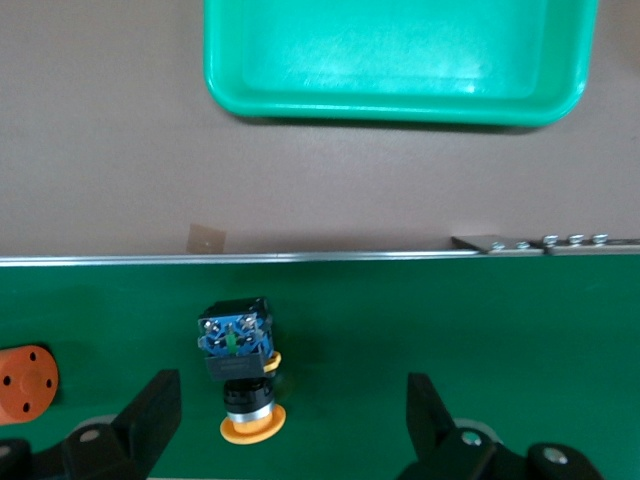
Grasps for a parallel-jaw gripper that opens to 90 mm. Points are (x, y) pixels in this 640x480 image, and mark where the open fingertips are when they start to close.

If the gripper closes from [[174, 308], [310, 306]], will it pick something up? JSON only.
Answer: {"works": true}

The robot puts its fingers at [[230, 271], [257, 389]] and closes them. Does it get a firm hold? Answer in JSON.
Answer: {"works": false, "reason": "finger_hits_object"}

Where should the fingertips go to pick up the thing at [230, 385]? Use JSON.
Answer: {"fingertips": [[188, 356], [308, 332]]}

